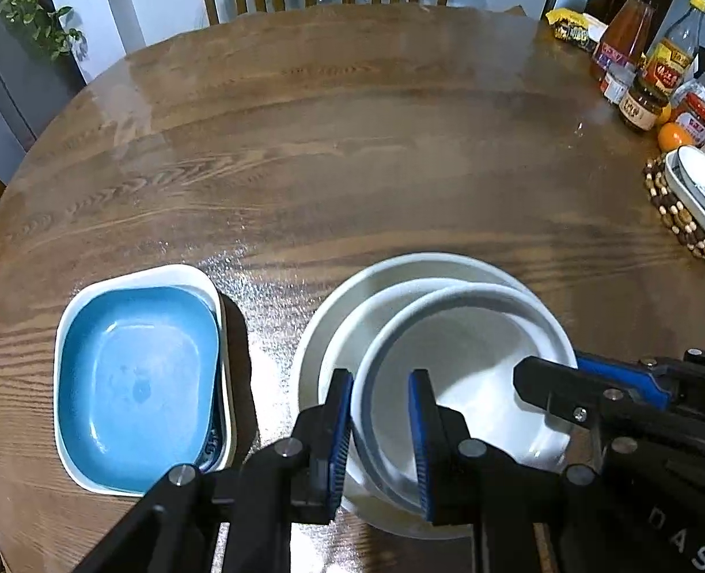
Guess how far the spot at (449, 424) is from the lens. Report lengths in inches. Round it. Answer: 3 inches
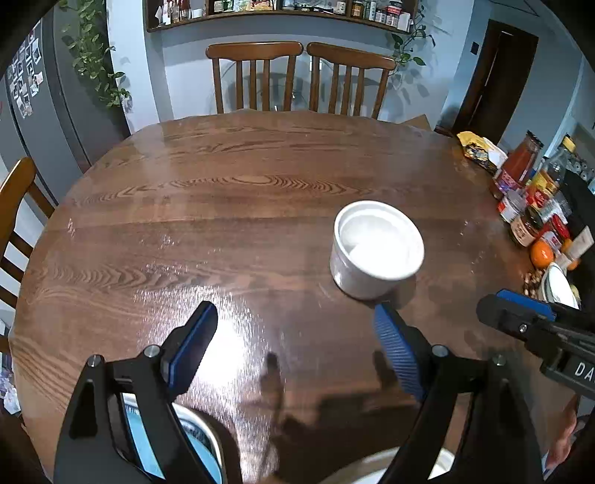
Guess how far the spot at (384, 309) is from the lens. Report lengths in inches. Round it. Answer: 4 inches
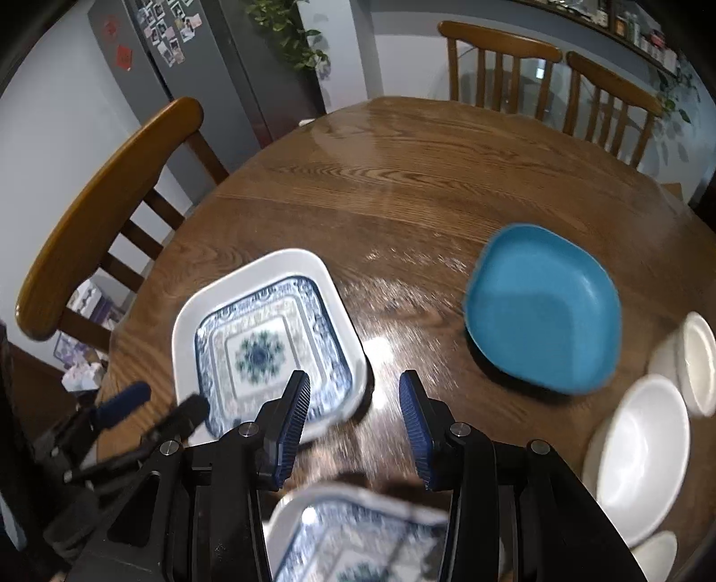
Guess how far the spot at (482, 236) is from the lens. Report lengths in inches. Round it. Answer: 9 inches
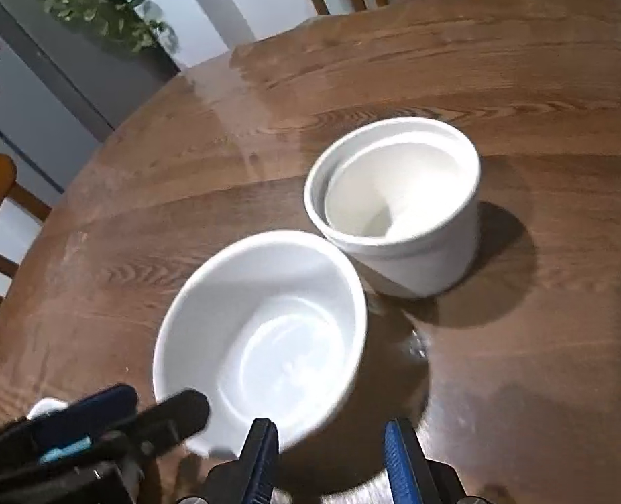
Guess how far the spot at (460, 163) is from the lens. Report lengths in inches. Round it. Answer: 7 inches
